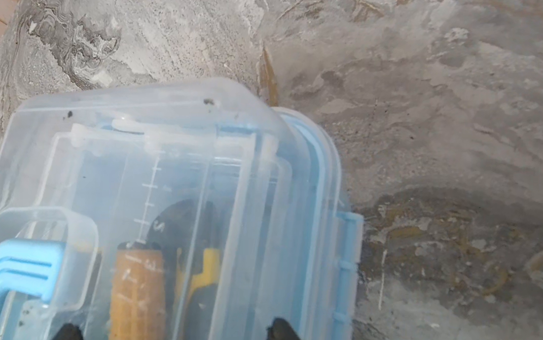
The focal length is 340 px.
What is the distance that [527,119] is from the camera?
0.19 metres

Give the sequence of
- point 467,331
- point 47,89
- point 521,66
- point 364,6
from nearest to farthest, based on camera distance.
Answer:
point 467,331 < point 521,66 < point 364,6 < point 47,89

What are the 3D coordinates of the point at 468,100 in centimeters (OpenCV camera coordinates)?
(8.9, -3.2, 19.9)

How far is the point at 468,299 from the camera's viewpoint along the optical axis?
0.18 meters

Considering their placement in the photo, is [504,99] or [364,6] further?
[364,6]

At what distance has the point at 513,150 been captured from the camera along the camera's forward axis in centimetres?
18.8

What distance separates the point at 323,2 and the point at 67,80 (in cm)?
28.5

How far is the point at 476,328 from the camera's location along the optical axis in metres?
0.17

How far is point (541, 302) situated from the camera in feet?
0.56

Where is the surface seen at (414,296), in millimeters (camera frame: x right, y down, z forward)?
(59, 53, 184)

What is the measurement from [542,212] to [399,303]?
0.07 m

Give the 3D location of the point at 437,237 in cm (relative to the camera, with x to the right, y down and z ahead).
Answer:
(7.0, 2.8, 18.7)

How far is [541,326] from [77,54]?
1.346 ft

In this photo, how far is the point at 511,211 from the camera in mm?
182

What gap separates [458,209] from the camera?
0.19 m

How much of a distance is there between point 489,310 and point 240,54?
0.627 ft

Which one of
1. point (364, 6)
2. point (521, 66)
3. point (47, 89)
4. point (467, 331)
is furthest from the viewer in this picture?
point (47, 89)

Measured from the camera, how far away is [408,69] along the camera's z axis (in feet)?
0.70

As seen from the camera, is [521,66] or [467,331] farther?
[521,66]

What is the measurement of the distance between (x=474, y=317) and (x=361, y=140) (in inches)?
3.39

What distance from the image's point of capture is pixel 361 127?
0.21 meters

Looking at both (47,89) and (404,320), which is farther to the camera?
(47,89)
